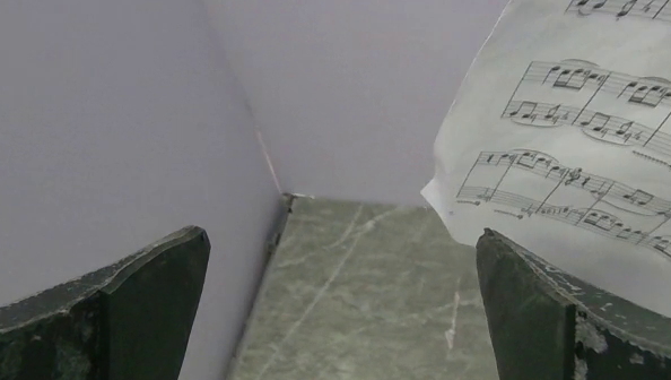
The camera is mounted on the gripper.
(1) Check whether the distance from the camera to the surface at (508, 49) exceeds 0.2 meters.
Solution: No.
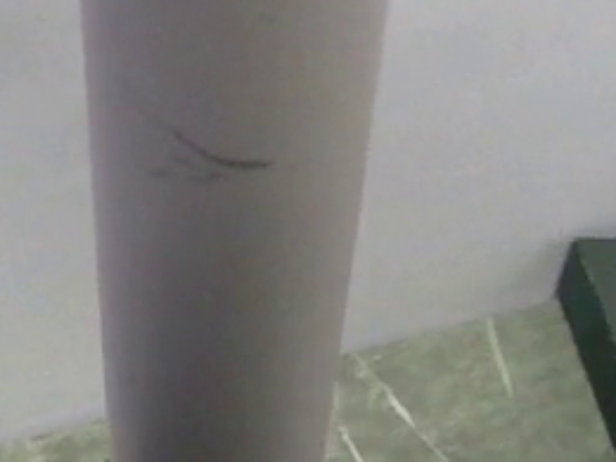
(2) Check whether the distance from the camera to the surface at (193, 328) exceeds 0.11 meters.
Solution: No.
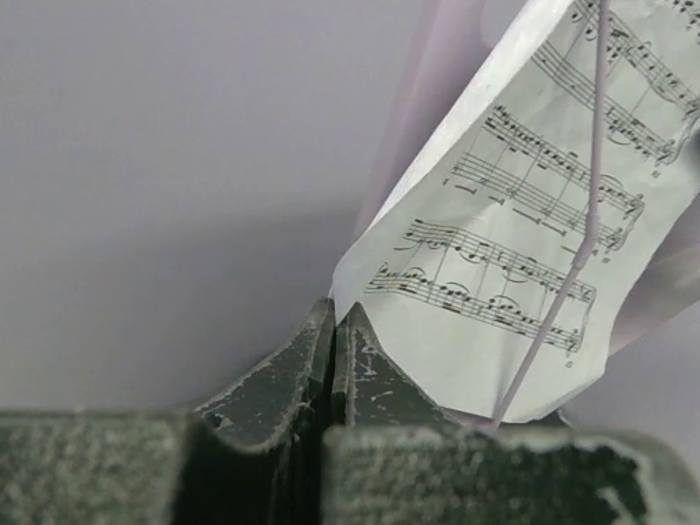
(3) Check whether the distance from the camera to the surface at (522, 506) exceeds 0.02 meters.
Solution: Yes.
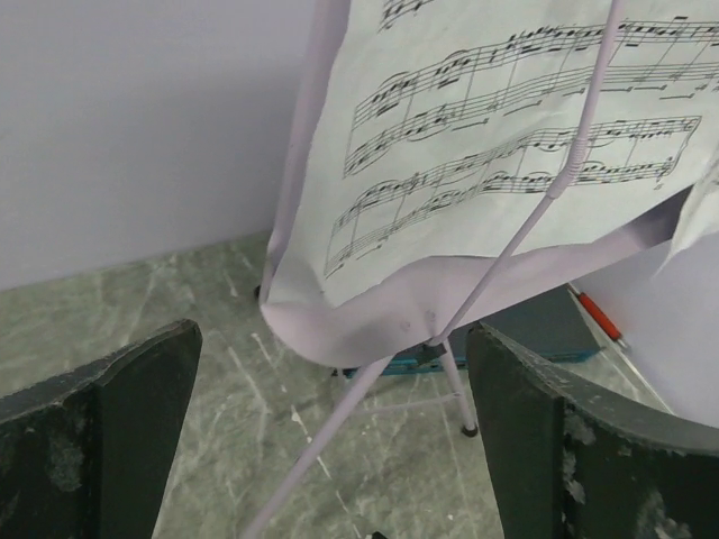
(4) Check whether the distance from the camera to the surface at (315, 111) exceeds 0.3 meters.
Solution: No.
